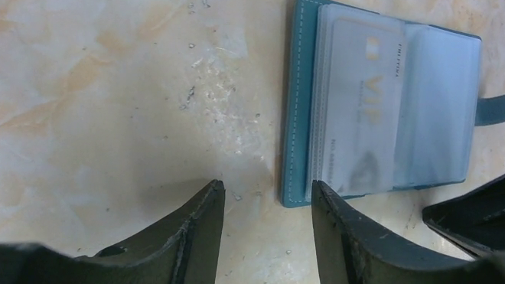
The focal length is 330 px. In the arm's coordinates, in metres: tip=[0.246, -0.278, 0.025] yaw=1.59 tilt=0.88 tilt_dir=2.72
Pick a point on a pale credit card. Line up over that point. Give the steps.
Pale credit card: at (367, 48)
Going straight down, the gripper lands at: (252, 183)
Offset right in the picture ≈ 0.058 m
Offset up in the picture ≈ 0.068 m
Picture right, in the arm's axes = (cos(yaw), sin(yaw)) = (cos(1.59), sin(1.59)) = (-0.019, 1.000)
Picture up, in the arm's axes = (-sin(yaw), cos(yaw)) = (-1.000, -0.019)
Move = offset right · picture right + offset up · picture up = 0.058 · (-0.019, 1.000) + 0.068 · (-1.000, -0.019) = (-0.069, 0.057) m
Goal = tip + move = (0.246, -0.278) + (-0.069, 0.057) = (0.177, -0.221) m
Length of the move = √((-0.069)² + 0.057²) = 0.089 m
Lined up to begin with (within 0.02 m)? 0.089 ≥ 0.02, so no
